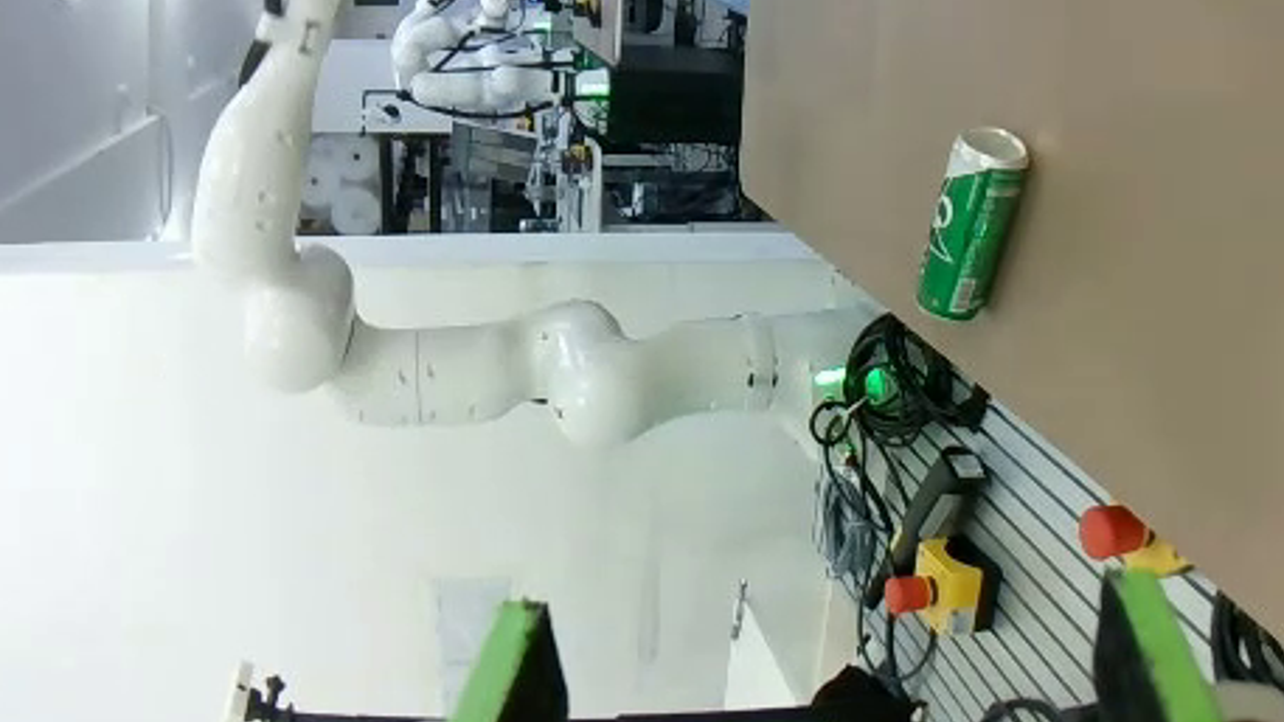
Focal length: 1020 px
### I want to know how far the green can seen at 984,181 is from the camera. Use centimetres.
roughly 66.2 cm

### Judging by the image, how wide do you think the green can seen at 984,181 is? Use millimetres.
roughly 51 mm

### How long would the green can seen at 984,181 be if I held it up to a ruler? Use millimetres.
roughly 137 mm

